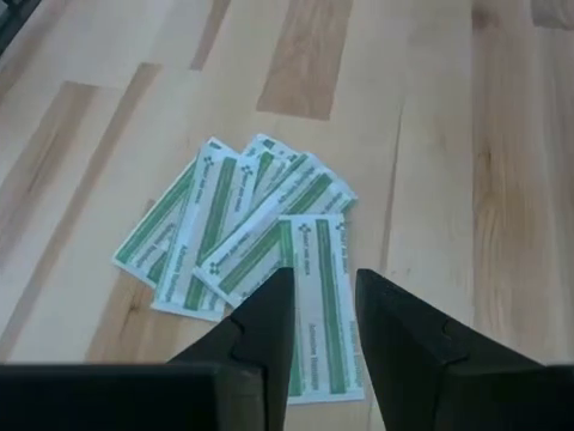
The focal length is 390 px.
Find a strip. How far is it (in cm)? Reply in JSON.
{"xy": [327, 366], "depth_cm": 17.8}
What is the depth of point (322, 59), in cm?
26.5
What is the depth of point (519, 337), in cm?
18.3
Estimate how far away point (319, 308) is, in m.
0.190
